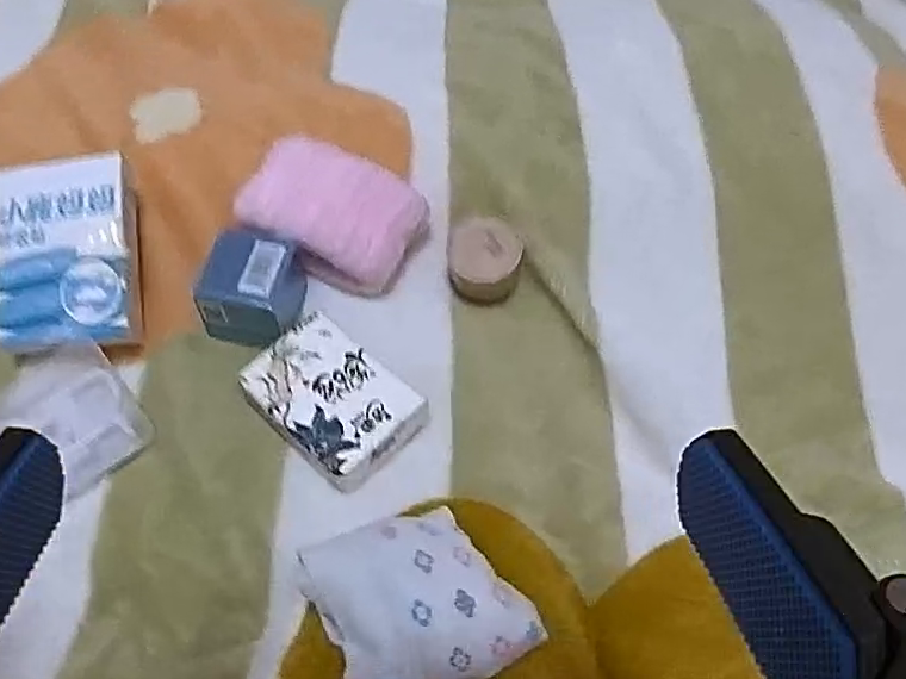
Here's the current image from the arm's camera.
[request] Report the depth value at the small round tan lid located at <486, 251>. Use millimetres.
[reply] Looks like 323 mm.
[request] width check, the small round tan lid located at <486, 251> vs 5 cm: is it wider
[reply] No
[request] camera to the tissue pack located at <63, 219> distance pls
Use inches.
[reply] Estimated at 12.3 in.
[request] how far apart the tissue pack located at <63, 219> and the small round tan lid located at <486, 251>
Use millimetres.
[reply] That's roughly 191 mm.
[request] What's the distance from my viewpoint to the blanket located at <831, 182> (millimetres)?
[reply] Roughly 331 mm from the viewpoint.
